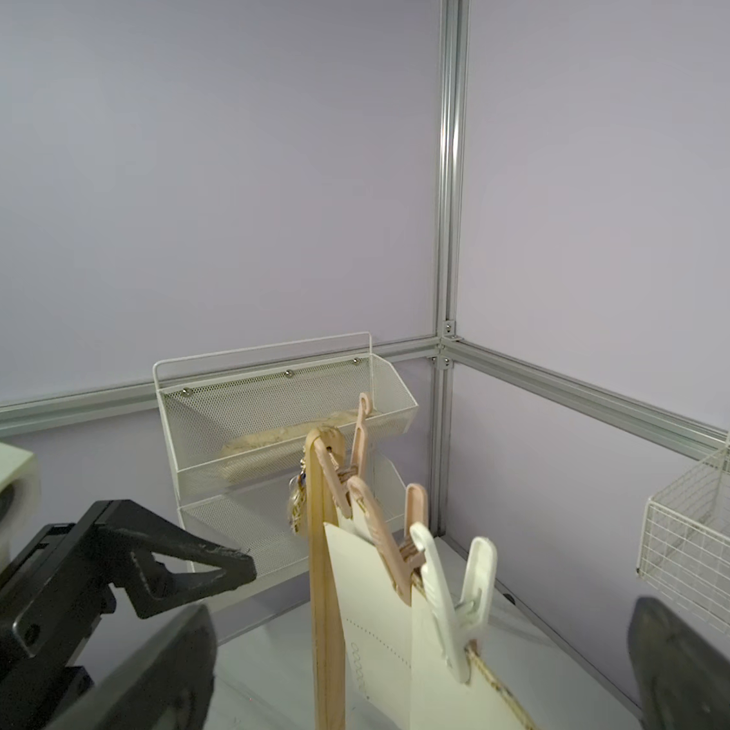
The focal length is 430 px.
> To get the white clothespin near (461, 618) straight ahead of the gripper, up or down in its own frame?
down
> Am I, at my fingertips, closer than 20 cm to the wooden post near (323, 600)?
no
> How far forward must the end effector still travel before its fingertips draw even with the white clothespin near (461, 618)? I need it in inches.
2.4 in
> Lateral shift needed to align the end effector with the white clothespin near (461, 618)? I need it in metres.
0.018 m right
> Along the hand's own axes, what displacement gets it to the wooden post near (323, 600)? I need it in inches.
3.2 in left, 9.3 in down and 7.4 in forward
